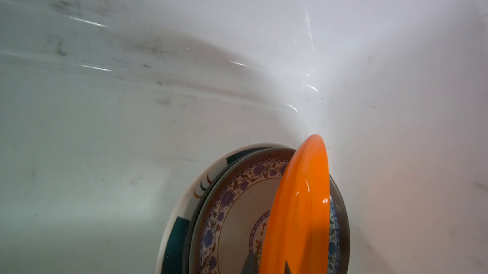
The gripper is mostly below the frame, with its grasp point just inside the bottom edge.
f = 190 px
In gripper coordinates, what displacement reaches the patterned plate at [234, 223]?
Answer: 0.026 meters to the left, 0.023 meters down, 0.047 meters forward
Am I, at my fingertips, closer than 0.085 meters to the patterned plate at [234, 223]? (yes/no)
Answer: yes
